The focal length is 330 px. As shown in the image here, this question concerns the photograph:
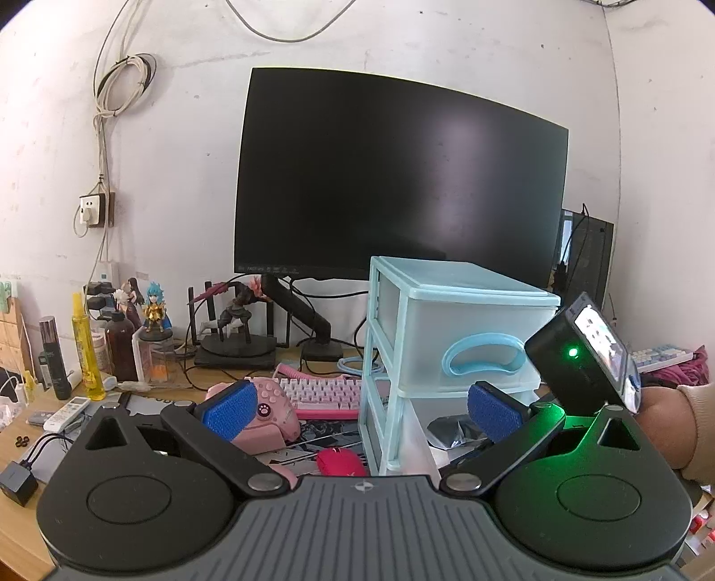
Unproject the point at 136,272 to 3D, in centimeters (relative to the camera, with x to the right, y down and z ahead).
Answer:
(-61.6, -9.0, 74.2)

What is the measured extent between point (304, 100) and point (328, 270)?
271 millimetres

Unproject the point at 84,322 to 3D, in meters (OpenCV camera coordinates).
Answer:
(-0.490, 0.030, 0.427)

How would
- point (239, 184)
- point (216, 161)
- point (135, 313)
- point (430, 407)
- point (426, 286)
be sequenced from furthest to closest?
point (216, 161) → point (135, 313) → point (239, 184) → point (430, 407) → point (426, 286)

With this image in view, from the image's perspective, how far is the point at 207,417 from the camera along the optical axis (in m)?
0.098

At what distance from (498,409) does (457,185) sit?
0.461 meters

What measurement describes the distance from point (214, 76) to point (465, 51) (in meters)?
0.670

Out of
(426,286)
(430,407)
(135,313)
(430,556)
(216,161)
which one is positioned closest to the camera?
(430,556)

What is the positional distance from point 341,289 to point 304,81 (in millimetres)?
499

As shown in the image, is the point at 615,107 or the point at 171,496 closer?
the point at 171,496

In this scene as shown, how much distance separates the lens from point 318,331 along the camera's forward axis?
2.641 feet

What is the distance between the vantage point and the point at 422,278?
0.307m

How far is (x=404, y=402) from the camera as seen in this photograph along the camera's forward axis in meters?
0.295

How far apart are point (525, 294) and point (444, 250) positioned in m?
0.259

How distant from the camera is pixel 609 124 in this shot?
784 mm

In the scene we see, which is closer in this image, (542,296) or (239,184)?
(542,296)

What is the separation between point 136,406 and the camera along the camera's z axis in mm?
477

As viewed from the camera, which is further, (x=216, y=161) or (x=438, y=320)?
(x=216, y=161)

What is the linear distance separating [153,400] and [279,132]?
50.8 cm

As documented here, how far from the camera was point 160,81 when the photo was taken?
1.989 ft

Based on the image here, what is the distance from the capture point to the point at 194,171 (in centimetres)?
69.8

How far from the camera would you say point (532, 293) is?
11.36 inches

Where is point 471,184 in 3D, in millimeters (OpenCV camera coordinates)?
(172, -197, 500)
